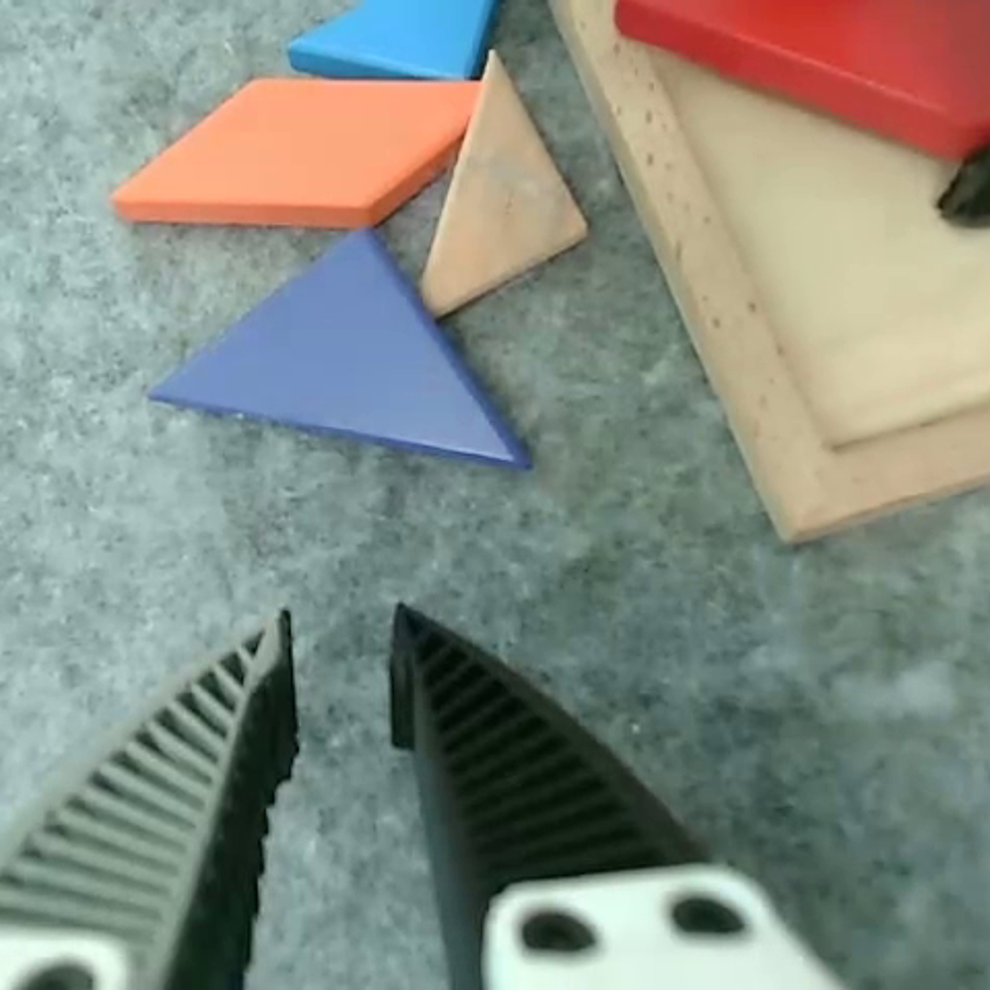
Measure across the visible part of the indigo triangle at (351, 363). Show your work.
True size ≈ 3.4 cm
Opposite edges: (338, 435), (375, 232)
Size in pixels = sqrt((375 - 338)^2 + (435 - 232)^2) = 206 px
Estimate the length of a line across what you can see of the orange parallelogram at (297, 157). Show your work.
True size ≈ 2.8 cm
Opposite edges: (296, 225), (299, 76)
Size in pixels = sqrt((299 - 296)^2 + (225 - 76)^2) = 149 px
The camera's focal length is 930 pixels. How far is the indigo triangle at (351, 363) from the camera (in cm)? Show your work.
Distance = focal length * true size / size in pixels = 930 * 3.4 / 206 = 15.3 cm
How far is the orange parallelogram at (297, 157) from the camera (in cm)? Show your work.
Distance = focal length * true size / size in pixels = 930 * 2.8 / 149 = 17.5 cm
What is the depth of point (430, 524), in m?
0.16
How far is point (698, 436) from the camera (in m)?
0.15
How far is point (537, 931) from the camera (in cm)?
7.5
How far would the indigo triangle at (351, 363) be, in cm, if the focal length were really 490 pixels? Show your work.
Distance = focal length * true size / size in pixels = 490 * 3.4 / 206 = 8.1 cm
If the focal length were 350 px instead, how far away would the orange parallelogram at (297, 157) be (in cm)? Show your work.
Distance = focal length * true size / size in pixels = 350 * 2.8 / 149 = 6.6 cm
